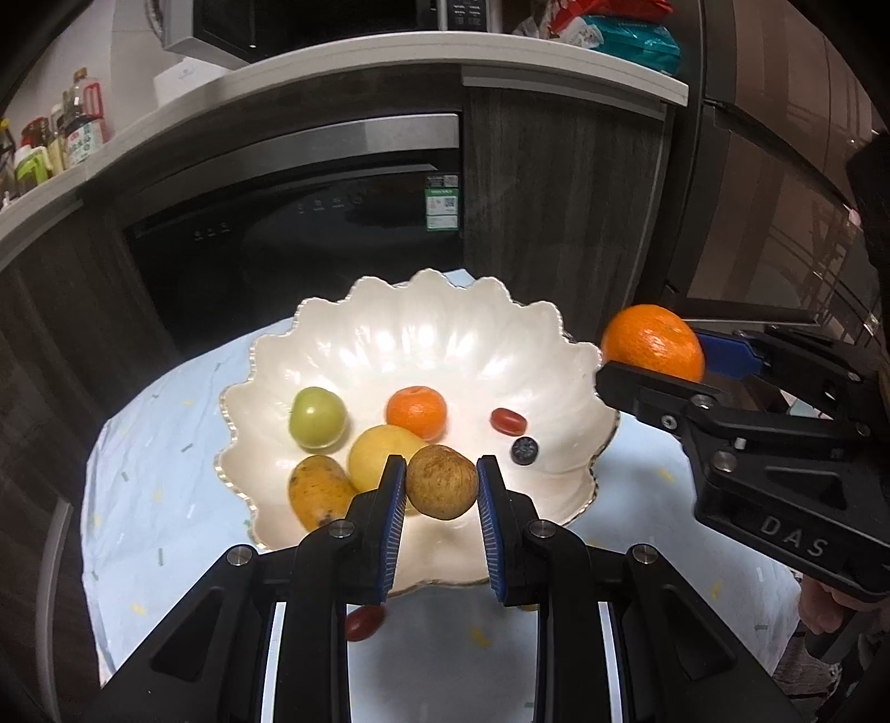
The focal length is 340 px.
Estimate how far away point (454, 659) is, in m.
0.156
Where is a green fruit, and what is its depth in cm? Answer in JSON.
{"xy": [317, 417], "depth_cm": 23.7}
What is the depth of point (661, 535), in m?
0.197
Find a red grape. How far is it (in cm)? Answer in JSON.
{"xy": [365, 622], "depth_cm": 16.4}
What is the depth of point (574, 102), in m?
0.324
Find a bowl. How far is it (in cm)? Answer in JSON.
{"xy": [445, 334], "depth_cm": 32.8}
